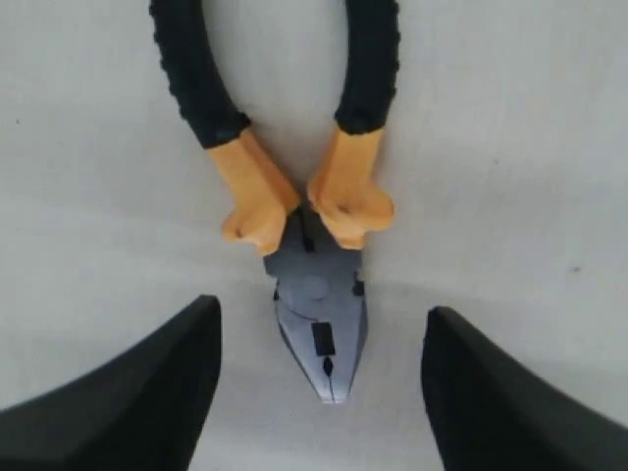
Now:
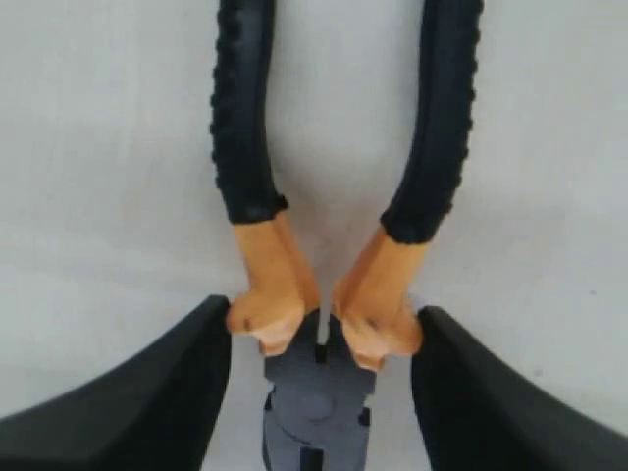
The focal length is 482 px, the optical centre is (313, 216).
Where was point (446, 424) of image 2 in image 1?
on the gripper
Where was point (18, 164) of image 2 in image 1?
[42, 59]
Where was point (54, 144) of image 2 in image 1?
[76, 37]
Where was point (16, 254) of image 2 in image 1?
[45, 156]
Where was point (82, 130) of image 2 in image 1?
[104, 20]
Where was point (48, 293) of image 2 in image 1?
[79, 196]
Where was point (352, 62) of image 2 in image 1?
out of view
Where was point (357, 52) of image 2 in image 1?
out of view
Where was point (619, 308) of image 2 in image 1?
out of view
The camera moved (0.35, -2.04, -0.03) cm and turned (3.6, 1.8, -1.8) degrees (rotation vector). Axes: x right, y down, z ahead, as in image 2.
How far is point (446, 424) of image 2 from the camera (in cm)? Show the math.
Same point in image 1: it moves with the camera, so can't triangulate
Depth by eye ≈ 9.4 cm
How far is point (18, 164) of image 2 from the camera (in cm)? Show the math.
Same point in image 1: (42, 59)
Lens distortion: small
With the camera's turn undone = (42, 59) rotated by (-3.6, -1.8, 1.8) degrees = (32, 81)
Parallax in y = 81 - 164 = -83 px
Pixels from centre = 81 - 216 = -135 px
Depth = (focal length × move down - pixels from centre × move ahead) / parallax = (482 × (-2.04) - (-135) × (-0.03)) / (-83) = (-983.28 - 4.05) / (-83) = -987.33 / (-83) = 11.9 cm
